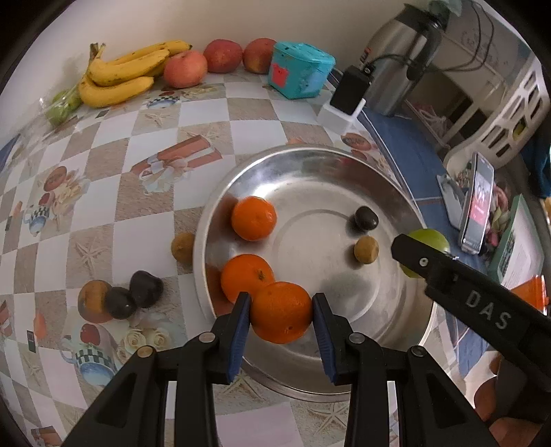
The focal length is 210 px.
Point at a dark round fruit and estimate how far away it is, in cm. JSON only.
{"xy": [366, 217], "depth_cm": 20.1}
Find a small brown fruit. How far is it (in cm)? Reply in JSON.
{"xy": [366, 249], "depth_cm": 18.4}
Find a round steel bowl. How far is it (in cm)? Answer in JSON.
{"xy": [310, 162], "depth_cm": 20.7}
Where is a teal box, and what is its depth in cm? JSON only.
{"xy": [300, 69], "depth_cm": 22.8}
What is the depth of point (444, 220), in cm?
26.5
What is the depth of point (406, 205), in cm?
20.7
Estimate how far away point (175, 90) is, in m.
0.244
